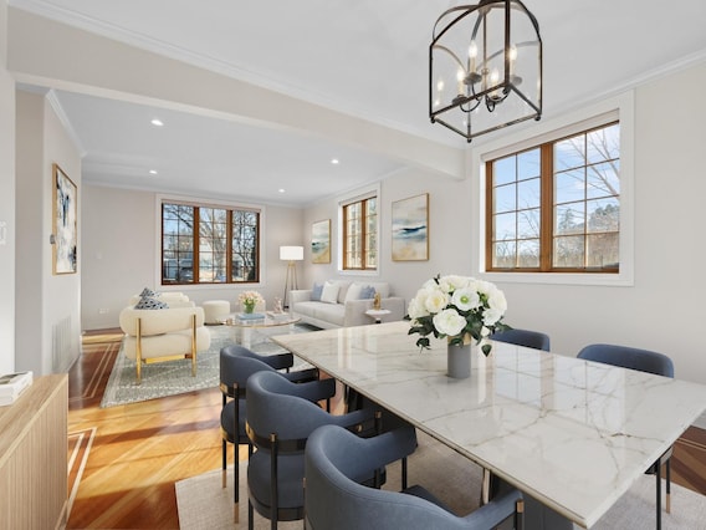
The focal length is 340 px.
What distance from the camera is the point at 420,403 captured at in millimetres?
1089

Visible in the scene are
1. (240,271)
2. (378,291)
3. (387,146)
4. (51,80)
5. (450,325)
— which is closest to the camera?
(450,325)

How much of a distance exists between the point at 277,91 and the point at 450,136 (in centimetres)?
209

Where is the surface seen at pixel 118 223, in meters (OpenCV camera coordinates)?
(-4.35, -0.78, 6.16)

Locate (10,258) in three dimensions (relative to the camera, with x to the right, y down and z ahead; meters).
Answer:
(-2.02, -0.04, 1.95)

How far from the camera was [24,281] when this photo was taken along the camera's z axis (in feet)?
9.06

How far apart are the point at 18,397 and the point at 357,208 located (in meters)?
5.68

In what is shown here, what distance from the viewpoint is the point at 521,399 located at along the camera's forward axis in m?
1.12

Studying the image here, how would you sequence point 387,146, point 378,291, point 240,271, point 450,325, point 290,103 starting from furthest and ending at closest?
point 240,271 → point 378,291 → point 387,146 → point 290,103 → point 450,325

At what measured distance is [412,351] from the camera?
1.74 meters

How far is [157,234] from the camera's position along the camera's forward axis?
6.53 metres

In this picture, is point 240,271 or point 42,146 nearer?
point 42,146

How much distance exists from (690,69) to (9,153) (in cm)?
454

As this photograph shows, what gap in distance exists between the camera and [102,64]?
82.9 inches

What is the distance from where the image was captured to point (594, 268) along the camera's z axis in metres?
3.11

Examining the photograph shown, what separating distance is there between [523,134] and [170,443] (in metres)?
4.20

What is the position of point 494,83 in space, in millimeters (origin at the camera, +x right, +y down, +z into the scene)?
(611, -784, 1460)

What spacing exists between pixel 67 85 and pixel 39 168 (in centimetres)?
121

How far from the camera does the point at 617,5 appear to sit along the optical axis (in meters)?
2.00

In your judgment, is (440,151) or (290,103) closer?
(290,103)

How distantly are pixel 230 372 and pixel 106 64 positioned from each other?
2116 mm

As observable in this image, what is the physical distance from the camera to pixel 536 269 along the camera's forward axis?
3549 mm
